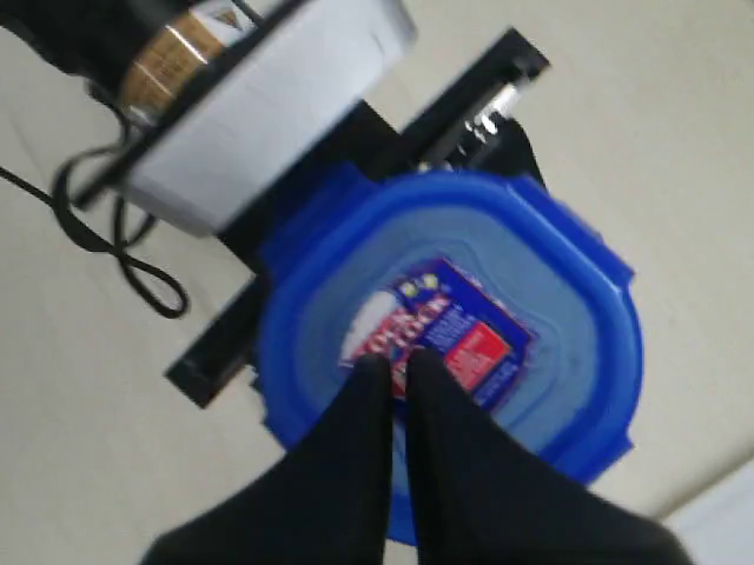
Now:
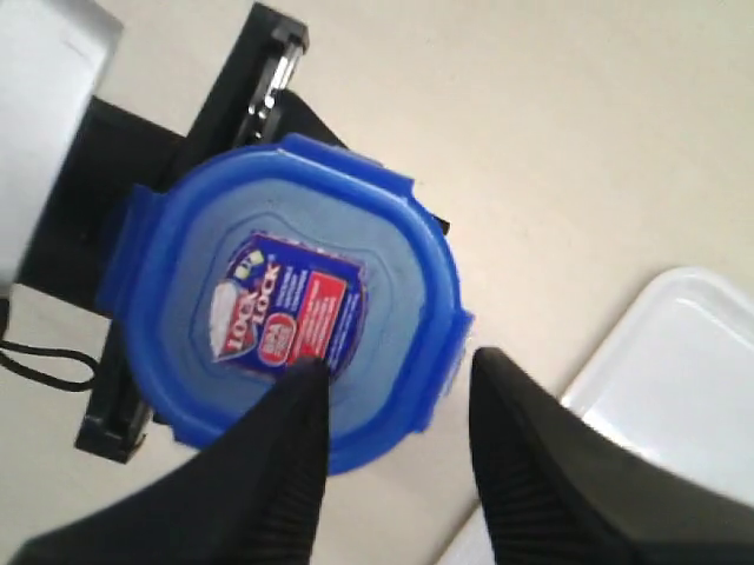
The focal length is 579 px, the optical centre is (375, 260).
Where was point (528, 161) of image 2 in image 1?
[707, 244]
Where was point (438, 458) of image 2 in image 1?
hidden
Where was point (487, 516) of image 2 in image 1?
on the gripper
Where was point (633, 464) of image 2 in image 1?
on the gripper
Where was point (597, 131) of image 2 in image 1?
out of view
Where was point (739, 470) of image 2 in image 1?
out of view
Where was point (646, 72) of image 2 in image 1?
out of view
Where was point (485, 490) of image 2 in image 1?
on the gripper
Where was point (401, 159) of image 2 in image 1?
[561, 195]
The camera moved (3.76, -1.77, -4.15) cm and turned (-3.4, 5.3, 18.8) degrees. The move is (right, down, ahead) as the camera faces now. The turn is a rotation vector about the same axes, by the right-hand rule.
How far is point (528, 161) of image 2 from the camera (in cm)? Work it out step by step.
Same point in image 1: (707, 244)
Lens distortion: small
Corrected for the turn = (707, 244) rotated by (3.4, -5.3, -18.8) degrees = (615, 118)
Disparity in x = 615 - 528 = 87 px
Pixels from centre = 615 - 375 = 240 px
Depth = (focal length * move right - pixels from centre * move ahead) / disparity = (579 * 3.76 - 240 * (-4.15)) / 87 = (2177.04 - (-996)) / 87 = 3173.04 / 87 = 36.5 cm
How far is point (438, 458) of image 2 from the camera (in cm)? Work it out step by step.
Same point in image 1: hidden, so can't triangulate
Estimated depth ~ 35.4 cm
